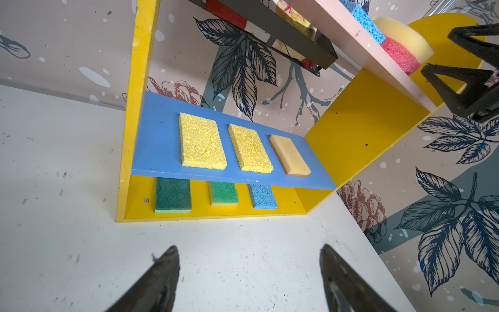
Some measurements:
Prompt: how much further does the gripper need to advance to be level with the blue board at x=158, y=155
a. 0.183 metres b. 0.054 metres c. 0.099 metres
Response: a. 0.183 metres

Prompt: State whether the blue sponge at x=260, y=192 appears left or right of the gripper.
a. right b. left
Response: a. right

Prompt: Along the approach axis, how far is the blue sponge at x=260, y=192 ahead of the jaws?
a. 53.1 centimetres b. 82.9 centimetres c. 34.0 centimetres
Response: c. 34.0 centimetres

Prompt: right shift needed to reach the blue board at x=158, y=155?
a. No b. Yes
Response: a. No

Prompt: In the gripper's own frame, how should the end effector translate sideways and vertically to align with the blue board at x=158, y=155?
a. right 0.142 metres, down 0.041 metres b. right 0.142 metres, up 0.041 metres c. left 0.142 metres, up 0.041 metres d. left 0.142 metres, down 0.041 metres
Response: d. left 0.142 metres, down 0.041 metres

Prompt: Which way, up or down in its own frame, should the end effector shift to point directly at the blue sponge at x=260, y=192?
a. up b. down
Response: b. down

